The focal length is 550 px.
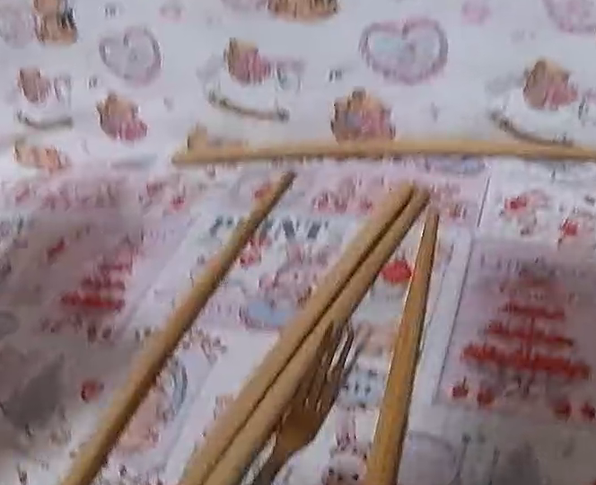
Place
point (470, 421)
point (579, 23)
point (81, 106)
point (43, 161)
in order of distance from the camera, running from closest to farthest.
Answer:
point (470, 421) → point (579, 23) → point (81, 106) → point (43, 161)

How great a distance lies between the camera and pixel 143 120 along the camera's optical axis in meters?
0.288

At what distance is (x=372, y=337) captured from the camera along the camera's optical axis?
0.176 m

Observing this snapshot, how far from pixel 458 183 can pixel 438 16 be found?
0.072 m

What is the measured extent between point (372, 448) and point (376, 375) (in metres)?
0.025

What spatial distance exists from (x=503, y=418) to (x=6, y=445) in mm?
180

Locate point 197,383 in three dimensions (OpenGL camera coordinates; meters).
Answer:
(-0.035, -0.046, -0.180)

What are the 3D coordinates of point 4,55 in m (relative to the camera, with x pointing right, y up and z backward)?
(-0.167, 0.116, -0.272)

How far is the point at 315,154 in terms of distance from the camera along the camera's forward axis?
0.262 m

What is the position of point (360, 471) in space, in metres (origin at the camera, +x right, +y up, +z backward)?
(0.017, -0.063, -0.142)

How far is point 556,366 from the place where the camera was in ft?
0.497

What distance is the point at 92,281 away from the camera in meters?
0.238

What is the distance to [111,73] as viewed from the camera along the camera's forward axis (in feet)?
0.887

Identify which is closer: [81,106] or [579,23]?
[579,23]

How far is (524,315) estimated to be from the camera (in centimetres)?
16.9

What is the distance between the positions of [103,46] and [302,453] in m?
0.220

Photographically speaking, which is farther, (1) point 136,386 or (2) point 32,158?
(2) point 32,158

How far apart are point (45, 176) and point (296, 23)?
0.646 ft

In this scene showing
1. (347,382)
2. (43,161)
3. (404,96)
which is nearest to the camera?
(347,382)

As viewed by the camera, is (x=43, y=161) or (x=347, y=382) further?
(x=43, y=161)

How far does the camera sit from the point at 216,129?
0.921ft

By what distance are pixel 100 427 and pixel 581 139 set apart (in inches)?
8.93

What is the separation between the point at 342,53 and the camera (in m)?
0.232
